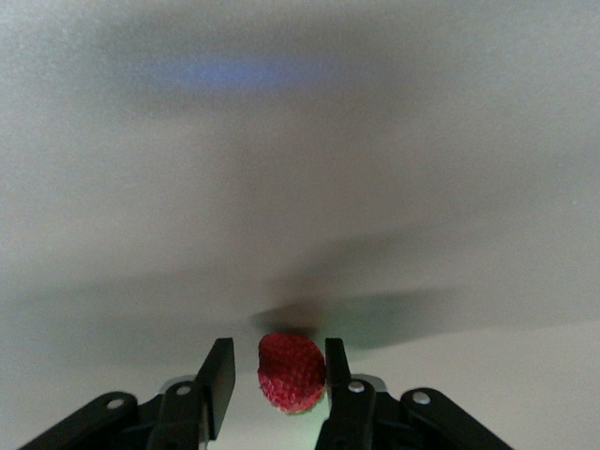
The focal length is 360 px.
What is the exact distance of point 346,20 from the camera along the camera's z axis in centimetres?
9.3

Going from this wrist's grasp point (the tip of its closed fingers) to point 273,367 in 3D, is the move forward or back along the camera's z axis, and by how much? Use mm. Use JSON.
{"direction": "back", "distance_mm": 22}

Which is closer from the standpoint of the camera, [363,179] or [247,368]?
[363,179]

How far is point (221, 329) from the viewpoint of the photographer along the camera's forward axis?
0.554ft

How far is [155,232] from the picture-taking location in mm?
139

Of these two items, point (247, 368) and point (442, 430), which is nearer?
point (442, 430)

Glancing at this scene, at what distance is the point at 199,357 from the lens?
0.602 ft

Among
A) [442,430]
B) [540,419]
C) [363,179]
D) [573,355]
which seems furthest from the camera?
[540,419]

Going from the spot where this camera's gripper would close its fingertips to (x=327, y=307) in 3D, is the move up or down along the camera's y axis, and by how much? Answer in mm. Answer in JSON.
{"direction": "up", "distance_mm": 25}

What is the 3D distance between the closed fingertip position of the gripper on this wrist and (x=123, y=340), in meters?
0.080

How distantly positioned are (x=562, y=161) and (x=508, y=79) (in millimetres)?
33

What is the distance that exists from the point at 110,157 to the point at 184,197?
1.07 inches

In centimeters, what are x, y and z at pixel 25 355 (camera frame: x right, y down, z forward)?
(-15.0, 7.0, 19.5)

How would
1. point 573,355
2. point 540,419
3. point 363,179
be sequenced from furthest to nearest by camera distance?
point 540,419, point 573,355, point 363,179

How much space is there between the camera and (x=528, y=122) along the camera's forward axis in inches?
4.11

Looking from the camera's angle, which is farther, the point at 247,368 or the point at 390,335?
the point at 247,368

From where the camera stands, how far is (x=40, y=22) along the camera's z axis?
0.099 m

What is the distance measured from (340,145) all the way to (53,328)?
169 millimetres

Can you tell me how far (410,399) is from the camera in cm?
10.8

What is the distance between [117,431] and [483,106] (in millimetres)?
139

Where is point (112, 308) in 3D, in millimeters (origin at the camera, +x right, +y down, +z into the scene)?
(-88, 38, 167)

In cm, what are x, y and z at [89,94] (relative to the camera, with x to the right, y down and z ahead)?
(-6.5, -4.0, 10.9)

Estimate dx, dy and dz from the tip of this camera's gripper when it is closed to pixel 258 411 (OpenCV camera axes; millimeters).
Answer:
(-15, 47, 46)

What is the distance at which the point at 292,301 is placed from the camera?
0.507 feet

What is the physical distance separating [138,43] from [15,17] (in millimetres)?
33

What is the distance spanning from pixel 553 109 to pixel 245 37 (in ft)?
0.290

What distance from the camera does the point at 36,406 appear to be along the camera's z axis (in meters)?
0.226
